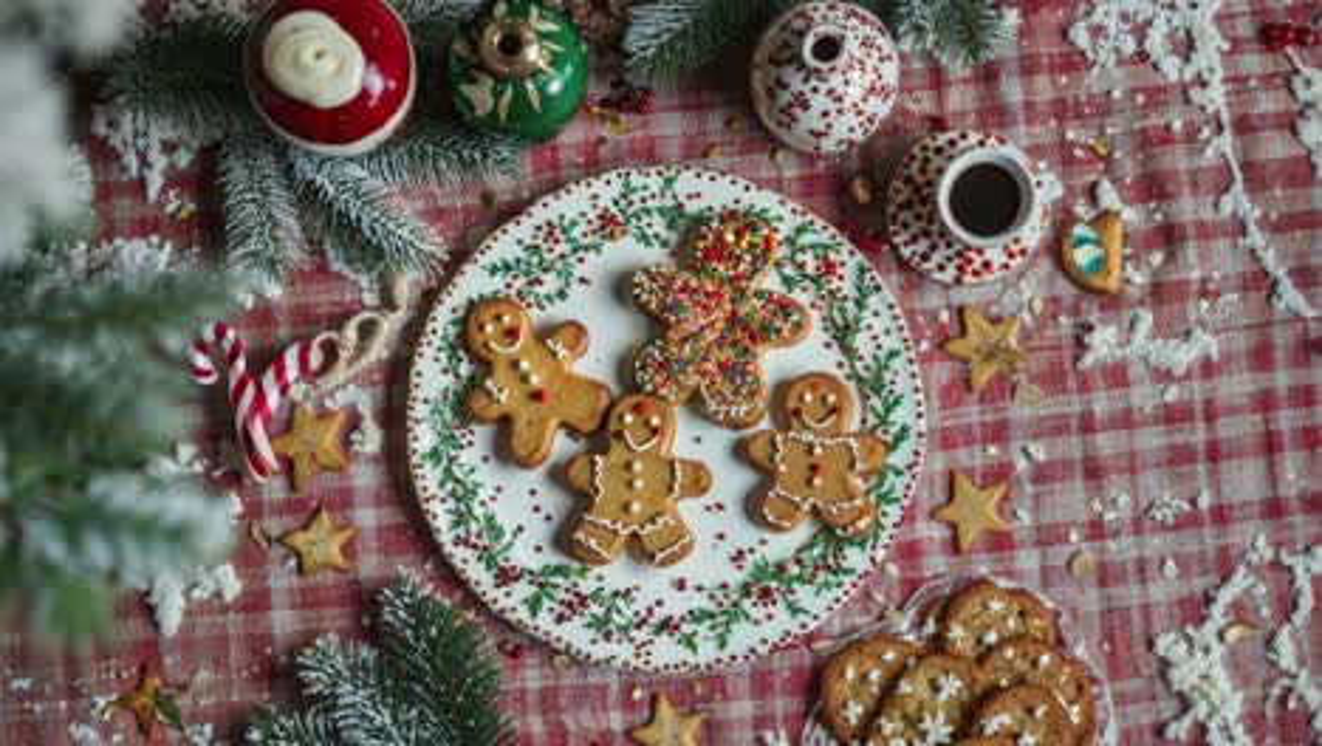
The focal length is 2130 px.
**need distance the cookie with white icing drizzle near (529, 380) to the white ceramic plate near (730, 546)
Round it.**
14 cm.

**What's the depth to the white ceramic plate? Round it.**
115 cm.

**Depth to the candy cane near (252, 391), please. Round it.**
113 cm.

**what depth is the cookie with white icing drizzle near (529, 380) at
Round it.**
113 cm.

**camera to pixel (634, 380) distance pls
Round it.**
114 cm.

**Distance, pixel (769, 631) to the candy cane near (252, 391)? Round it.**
30 cm.

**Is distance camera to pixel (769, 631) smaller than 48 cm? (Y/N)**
N.

